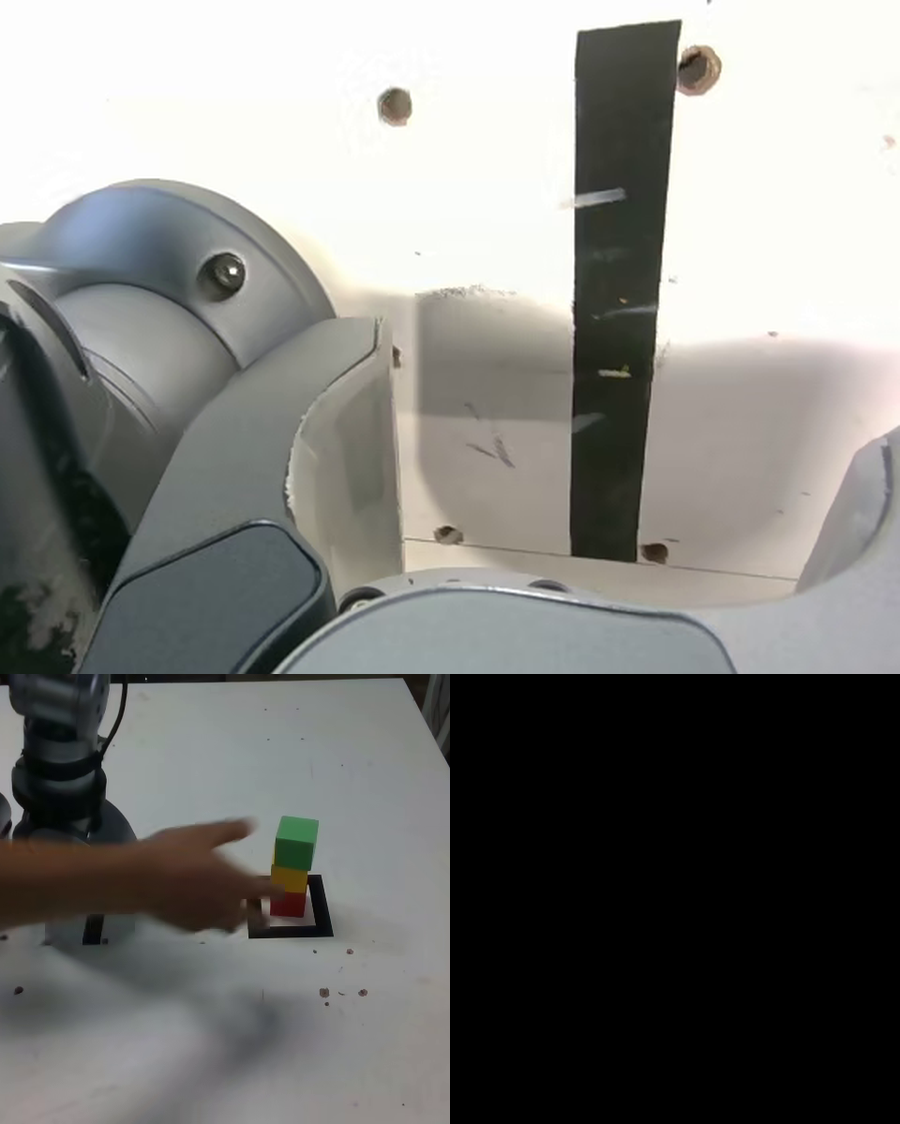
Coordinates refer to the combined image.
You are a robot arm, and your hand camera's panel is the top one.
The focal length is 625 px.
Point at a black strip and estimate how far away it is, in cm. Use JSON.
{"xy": [621, 289], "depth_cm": 15.6}
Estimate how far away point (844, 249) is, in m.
0.14
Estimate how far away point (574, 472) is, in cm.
18.8
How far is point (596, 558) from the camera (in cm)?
20.3
